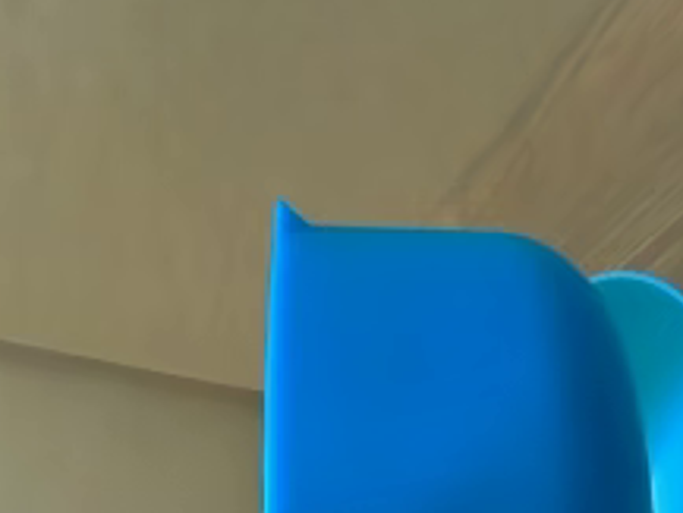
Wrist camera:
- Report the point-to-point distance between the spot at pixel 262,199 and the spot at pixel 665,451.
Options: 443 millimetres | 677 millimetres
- 443 millimetres
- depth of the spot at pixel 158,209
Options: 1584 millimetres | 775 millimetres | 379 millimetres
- 775 millimetres
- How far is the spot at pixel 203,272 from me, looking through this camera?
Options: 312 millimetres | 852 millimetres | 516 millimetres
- 852 millimetres
